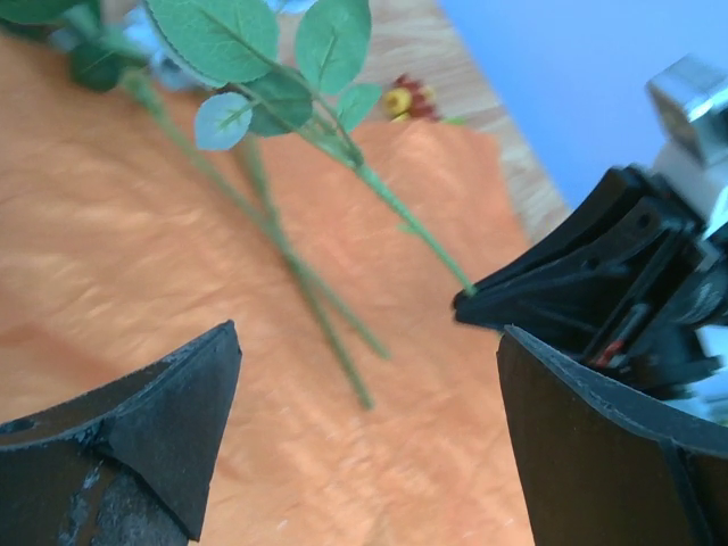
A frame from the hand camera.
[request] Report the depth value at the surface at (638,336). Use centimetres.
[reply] 26.6 centimetres
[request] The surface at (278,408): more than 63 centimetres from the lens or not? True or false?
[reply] False
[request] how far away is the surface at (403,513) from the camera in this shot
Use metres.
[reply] 0.368 metres
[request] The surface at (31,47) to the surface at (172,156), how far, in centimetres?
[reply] 11.3 centimetres
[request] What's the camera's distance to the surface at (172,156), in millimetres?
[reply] 373 millimetres
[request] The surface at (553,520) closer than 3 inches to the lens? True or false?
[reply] False
